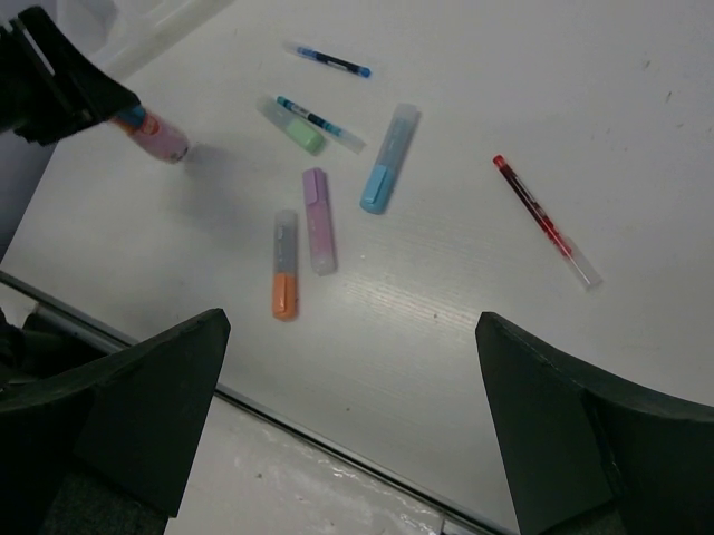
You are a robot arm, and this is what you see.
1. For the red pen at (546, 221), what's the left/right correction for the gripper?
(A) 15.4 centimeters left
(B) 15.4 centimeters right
(B)
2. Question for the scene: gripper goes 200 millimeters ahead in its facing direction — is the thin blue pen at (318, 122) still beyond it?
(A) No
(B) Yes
(B)
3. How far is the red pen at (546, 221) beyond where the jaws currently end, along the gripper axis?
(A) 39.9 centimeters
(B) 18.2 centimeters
(B)
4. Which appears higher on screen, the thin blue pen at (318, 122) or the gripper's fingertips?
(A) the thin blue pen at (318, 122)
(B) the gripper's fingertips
(A)
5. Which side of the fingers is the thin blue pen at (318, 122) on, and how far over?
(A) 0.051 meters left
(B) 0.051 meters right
(A)
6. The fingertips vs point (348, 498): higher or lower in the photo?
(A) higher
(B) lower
(A)
